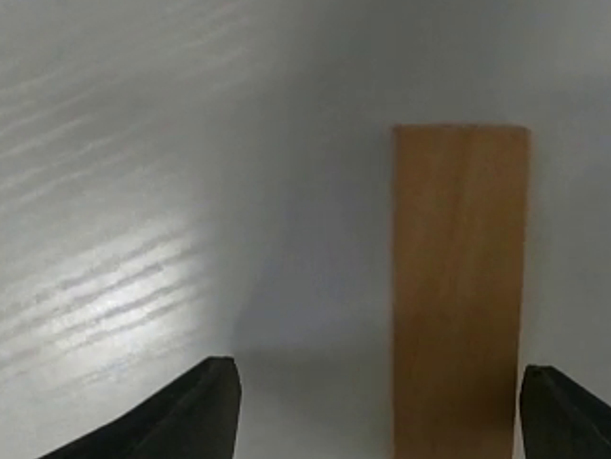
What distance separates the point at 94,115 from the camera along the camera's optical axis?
0.148 m

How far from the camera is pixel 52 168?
0.150m

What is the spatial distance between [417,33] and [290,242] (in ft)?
0.154

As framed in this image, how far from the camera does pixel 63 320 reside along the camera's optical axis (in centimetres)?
15.6

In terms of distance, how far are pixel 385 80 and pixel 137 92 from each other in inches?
1.83

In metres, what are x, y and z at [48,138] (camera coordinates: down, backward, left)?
(-0.017, -0.149, 0.048)

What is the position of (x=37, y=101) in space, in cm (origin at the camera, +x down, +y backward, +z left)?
(-2.4, -14.8, 5.0)

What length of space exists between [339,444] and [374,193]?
5.4cm

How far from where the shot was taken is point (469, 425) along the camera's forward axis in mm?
145

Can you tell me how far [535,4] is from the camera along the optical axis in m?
0.139

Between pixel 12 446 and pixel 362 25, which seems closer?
pixel 362 25

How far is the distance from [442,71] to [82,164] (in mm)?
71

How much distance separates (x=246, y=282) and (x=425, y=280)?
36mm

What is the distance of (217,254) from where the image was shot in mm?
151

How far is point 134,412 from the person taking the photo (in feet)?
0.387

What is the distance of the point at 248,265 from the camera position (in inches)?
5.96

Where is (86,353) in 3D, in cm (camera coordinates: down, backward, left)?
(2.5, -15.7, 4.4)

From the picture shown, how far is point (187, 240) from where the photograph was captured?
0.151m

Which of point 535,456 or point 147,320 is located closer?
point 535,456
